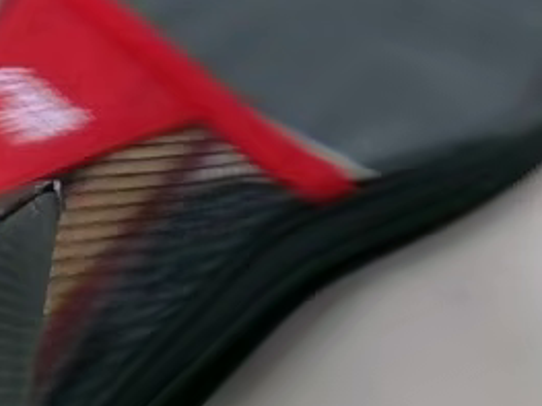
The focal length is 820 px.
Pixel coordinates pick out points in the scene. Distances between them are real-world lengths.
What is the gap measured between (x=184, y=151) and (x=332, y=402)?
71 mm

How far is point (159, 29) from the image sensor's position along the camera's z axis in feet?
0.751

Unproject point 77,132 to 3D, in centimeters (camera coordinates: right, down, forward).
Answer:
(-5.0, -1.8, 20.9)

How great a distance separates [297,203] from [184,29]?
6.6 centimetres

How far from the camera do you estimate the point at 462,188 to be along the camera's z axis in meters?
0.205

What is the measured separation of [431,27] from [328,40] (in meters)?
0.028

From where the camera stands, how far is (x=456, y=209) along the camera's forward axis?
20.7 cm

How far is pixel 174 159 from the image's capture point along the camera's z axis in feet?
0.670

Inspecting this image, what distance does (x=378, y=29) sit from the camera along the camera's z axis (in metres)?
0.222

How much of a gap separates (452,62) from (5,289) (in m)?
0.159

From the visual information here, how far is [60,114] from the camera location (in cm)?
21.2

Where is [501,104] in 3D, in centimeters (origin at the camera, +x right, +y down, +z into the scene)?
(5.9, -2.6, 21.0)

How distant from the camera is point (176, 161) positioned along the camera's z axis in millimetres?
204

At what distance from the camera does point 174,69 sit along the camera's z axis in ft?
0.713

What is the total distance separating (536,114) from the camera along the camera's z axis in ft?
0.685

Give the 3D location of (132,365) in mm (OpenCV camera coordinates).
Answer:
(-31, 36, 183)
